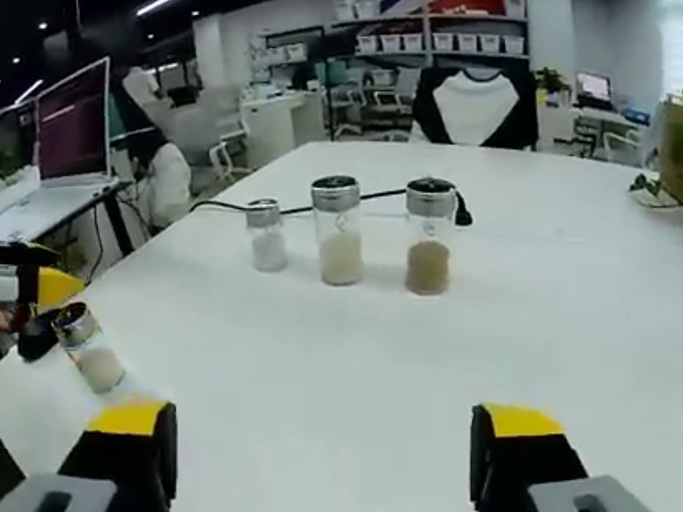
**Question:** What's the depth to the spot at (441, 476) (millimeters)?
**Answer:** 206 mm

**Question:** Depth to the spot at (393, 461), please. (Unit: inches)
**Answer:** 9 in

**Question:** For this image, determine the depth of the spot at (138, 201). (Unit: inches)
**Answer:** 72 in

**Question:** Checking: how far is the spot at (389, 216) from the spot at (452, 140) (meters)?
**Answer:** 0.69 m

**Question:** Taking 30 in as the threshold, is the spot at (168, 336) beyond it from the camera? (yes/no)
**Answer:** no

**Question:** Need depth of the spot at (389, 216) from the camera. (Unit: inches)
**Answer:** 23 in

